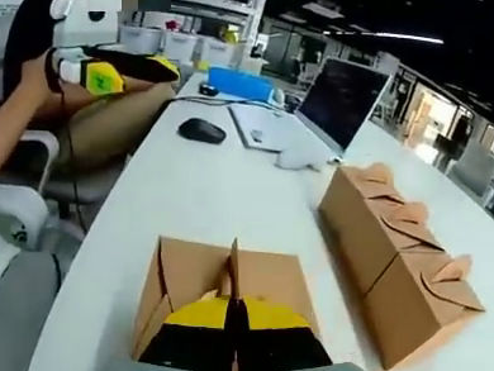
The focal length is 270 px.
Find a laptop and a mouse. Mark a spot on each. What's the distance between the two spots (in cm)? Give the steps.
Laptop: pixel (342, 98), depth ≈ 68.7 cm
Mouse: pixel (196, 129), depth ≈ 53.5 cm
Difference in the image plane ≈ 39.8 cm
Depth difference = 68.7 - 53.5 = 15.2 cm
Total distance = √(difference in the image plane² + depth difference²) = √(39.8² + 15.2²) = 42.6 cm
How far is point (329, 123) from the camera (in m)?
0.71
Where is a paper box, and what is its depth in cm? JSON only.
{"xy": [422, 300], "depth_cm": 16.9}
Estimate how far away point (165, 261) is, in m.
0.14
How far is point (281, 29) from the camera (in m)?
5.36
